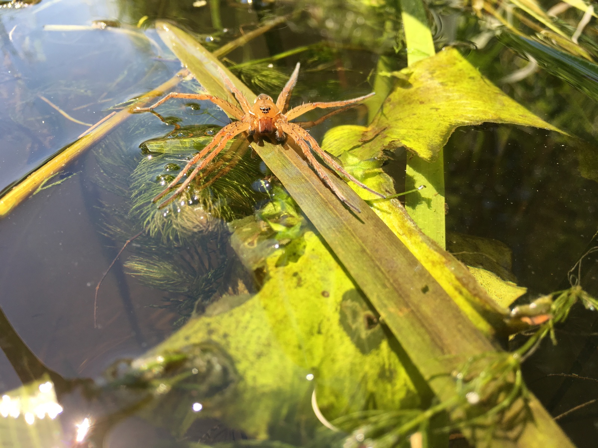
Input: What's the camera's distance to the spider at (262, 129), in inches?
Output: 4.5
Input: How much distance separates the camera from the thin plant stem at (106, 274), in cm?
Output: 9.5
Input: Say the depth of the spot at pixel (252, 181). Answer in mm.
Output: 109
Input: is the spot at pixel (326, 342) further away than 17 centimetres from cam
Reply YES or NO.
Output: NO.
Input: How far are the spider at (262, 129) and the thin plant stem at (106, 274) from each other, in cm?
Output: 5.3
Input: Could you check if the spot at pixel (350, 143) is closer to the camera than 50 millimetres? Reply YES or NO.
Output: NO.
